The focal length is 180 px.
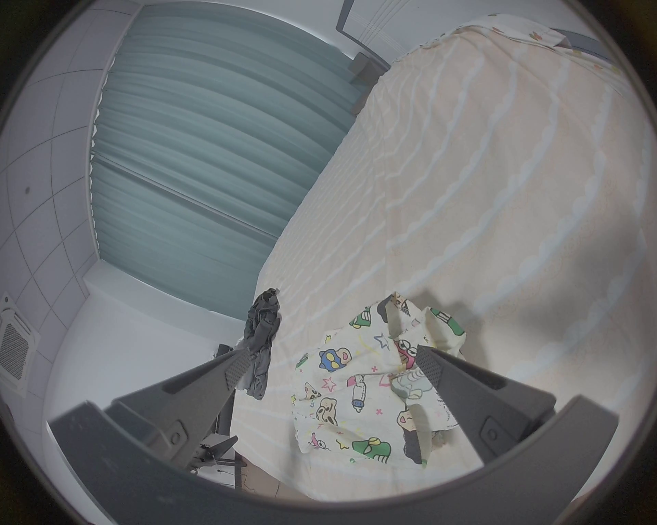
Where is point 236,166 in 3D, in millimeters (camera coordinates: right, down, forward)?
(-767, -814, 1283)

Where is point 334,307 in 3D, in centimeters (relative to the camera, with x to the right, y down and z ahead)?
(1.4, 9.6, 37.6)

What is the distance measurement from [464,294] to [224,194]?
1.777 m

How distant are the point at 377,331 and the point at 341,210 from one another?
43.3 cm

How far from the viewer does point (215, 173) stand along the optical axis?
50.32 inches

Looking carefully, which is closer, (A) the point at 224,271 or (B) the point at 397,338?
(B) the point at 397,338

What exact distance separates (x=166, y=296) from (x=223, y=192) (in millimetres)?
1920

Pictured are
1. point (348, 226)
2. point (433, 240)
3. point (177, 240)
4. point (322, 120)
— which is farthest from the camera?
point (177, 240)

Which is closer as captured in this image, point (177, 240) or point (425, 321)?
point (425, 321)

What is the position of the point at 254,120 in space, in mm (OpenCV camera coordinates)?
(-570, -1103, 1084)

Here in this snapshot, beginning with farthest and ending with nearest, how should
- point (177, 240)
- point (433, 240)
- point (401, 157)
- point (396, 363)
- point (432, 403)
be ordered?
point (177, 240) > point (401, 157) > point (433, 240) > point (396, 363) > point (432, 403)

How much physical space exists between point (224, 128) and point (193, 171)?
1.570ft

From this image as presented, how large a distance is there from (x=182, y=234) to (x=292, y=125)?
1532 mm

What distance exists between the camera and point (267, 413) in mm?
443

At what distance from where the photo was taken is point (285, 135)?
3.943 feet

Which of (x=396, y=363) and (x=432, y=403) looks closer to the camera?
(x=432, y=403)

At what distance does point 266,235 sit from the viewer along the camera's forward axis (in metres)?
1.726

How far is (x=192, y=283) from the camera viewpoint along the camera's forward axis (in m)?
1.960

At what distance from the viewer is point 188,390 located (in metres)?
0.042

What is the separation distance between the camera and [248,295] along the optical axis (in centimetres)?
224.3

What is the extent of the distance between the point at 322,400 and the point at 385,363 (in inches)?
4.37

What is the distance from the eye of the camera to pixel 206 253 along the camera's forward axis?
1741 millimetres

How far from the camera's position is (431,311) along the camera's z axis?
0.151 metres
